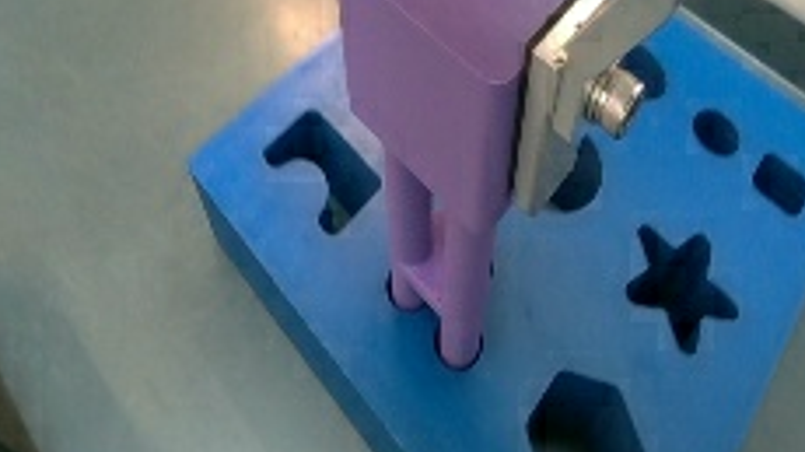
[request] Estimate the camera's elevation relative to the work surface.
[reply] approx. 24.0 cm
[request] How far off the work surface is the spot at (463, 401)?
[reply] approx. 4.9 cm
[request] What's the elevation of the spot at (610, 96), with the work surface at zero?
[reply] approx. 16.7 cm
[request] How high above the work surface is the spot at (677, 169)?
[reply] approx. 4.9 cm
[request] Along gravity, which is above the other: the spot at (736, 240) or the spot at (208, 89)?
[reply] the spot at (736, 240)
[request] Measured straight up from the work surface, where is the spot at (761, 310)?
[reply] approx. 4.9 cm
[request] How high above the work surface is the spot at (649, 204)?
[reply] approx. 4.9 cm
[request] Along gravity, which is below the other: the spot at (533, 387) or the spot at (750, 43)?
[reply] the spot at (750, 43)
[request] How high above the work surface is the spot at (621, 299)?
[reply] approx. 4.9 cm
